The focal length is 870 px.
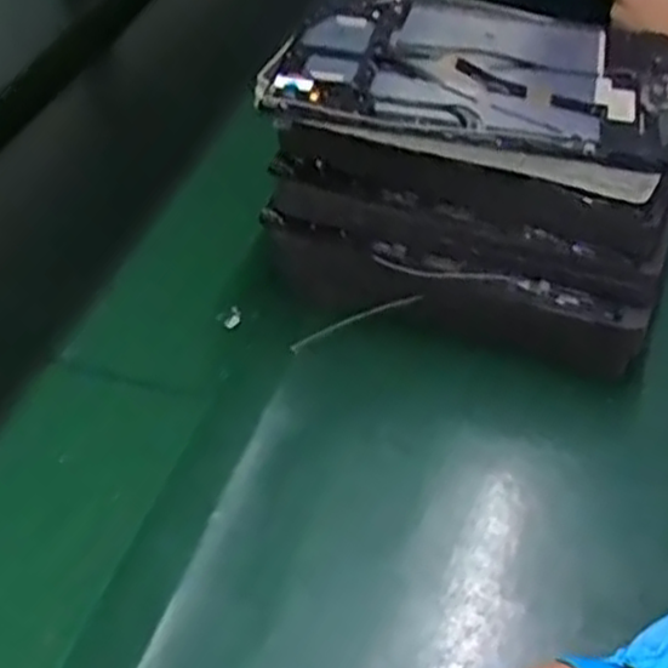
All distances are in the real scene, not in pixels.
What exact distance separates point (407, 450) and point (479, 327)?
0.300 ft

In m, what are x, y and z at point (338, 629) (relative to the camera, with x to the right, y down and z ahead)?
(0.003, 0.155, 0.453)

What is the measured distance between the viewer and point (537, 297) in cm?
52.6

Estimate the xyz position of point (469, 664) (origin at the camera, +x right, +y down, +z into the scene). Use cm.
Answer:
(7.0, 17.0, 44.2)

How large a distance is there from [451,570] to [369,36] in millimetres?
328

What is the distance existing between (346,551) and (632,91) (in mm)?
312

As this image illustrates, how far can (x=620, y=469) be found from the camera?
1.701 feet

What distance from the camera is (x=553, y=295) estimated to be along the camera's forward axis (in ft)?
1.722

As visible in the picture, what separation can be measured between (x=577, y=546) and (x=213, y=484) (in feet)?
0.714

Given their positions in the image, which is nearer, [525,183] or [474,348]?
[525,183]

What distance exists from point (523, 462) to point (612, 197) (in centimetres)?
16.4

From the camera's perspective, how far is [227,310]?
0.622 m

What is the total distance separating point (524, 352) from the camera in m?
0.552

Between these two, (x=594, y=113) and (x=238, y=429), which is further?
(x=238, y=429)

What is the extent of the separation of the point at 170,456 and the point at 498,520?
209mm

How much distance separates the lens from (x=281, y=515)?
50.0 cm

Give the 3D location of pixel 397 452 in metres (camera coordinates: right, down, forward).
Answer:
(0.039, 0.073, 0.530)

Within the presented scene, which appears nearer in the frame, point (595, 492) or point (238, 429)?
point (595, 492)

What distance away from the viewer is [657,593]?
1.545 ft

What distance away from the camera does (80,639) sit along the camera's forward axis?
46.8cm

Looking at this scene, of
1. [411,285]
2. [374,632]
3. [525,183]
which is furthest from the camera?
[411,285]

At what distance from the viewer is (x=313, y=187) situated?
21.88 inches

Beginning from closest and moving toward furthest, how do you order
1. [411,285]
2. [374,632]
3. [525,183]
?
[374,632], [525,183], [411,285]
